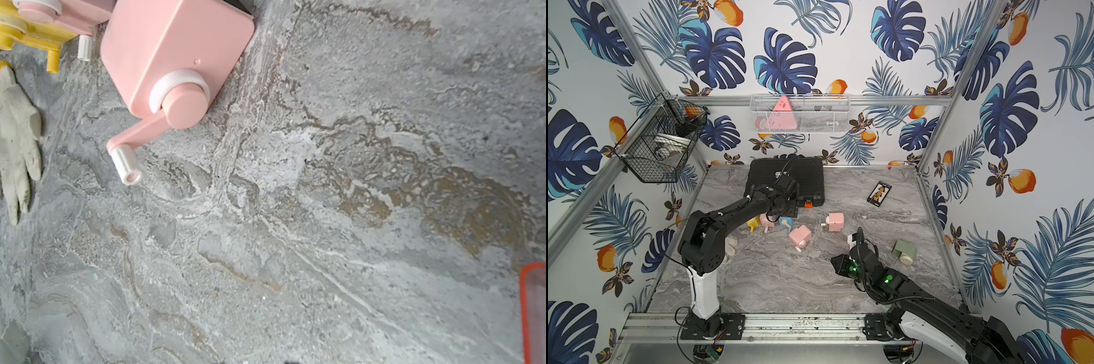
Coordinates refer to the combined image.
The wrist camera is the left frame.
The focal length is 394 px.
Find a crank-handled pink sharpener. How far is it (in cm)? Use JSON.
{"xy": [176, 34], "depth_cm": 20.8}
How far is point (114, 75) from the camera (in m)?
0.238
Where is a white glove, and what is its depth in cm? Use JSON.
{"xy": [13, 136], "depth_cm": 48.5}
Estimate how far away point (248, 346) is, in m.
0.215
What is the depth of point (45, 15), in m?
0.321
